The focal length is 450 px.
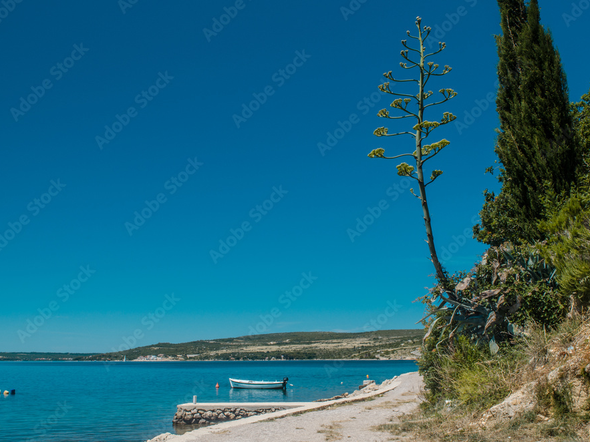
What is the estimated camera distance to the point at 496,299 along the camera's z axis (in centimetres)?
961

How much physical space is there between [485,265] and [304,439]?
572 cm

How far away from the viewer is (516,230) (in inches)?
521

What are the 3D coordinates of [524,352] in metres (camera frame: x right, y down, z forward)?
(4.40, 2.52, 8.40)

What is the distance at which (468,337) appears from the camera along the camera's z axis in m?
10.3

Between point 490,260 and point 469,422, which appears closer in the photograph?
point 469,422

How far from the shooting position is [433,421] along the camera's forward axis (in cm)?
905

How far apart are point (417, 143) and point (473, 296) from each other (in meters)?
3.79

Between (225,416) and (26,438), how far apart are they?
9931 millimetres

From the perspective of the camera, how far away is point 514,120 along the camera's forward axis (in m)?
12.6

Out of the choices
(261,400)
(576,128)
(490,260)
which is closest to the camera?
(490,260)

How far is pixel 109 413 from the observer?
32.9 metres

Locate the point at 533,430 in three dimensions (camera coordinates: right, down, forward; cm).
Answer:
(355, 313, 652)

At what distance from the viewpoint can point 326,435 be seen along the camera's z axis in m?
10.2

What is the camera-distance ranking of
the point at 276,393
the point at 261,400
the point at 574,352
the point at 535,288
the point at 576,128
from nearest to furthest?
the point at 574,352 < the point at 535,288 < the point at 576,128 < the point at 261,400 < the point at 276,393

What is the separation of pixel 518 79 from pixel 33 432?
94.4ft

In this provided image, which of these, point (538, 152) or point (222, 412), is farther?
point (222, 412)

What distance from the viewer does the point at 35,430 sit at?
25.8m

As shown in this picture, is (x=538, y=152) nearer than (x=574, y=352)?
No

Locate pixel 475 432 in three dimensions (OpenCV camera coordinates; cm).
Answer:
(298, 349, 726)

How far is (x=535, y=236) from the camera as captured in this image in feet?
38.4

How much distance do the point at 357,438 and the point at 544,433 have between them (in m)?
4.18

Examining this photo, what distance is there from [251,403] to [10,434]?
13.2m
